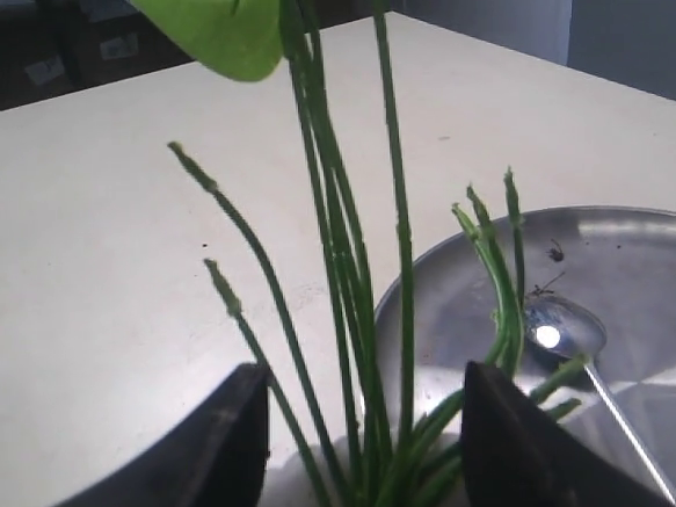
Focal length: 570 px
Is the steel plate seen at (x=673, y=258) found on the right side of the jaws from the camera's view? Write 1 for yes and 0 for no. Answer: 1
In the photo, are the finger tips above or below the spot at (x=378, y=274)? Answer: below
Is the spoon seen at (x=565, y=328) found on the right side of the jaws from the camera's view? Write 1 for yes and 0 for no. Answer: 1
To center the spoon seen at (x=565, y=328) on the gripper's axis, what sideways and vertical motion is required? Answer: 4.1 in right / 2.8 in down
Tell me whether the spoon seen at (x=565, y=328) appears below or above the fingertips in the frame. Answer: above
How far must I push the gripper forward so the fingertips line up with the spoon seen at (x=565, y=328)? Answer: approx. 6.4 in
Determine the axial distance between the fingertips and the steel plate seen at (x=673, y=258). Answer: approx. 8.1 in
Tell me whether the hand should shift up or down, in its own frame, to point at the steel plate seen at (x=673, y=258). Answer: down
